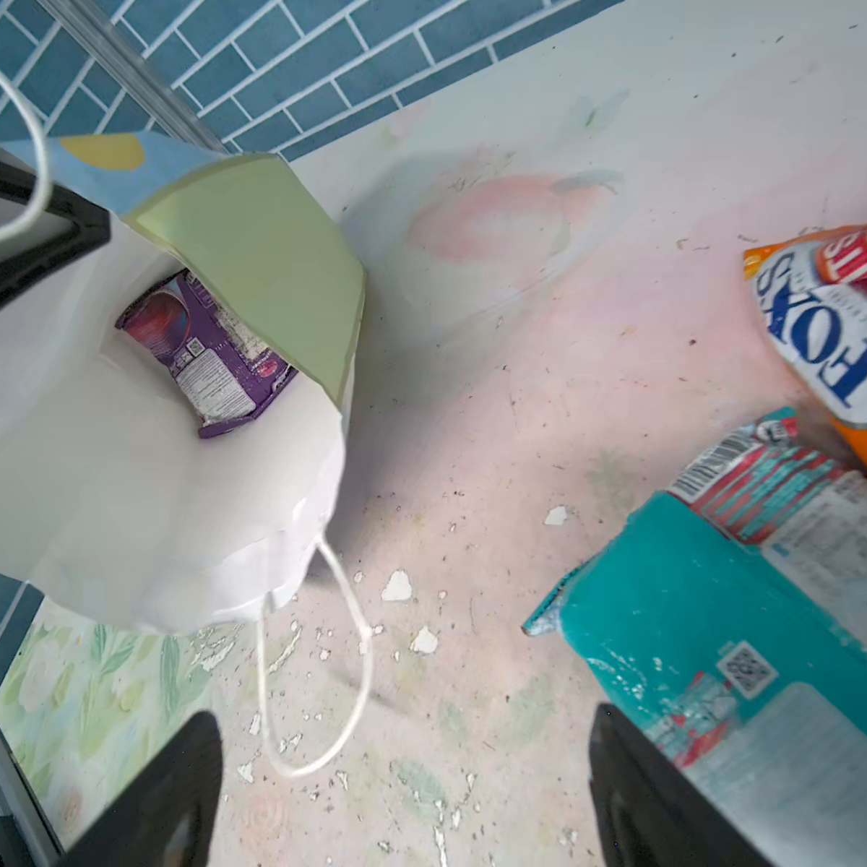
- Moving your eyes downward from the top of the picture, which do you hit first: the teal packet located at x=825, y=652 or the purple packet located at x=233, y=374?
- the purple packet
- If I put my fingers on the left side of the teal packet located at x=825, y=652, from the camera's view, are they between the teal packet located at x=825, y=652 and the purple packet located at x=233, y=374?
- yes
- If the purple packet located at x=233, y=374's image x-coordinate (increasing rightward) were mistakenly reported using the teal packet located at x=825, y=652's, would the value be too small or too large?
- too large
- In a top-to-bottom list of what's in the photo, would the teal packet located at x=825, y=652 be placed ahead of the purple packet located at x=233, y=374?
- no
